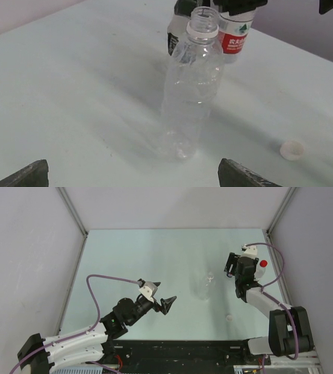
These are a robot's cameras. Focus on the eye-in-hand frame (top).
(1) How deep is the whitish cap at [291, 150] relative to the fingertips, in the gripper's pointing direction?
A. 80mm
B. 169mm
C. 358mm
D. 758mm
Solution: B.
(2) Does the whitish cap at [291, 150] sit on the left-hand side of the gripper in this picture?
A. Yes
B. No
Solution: B.
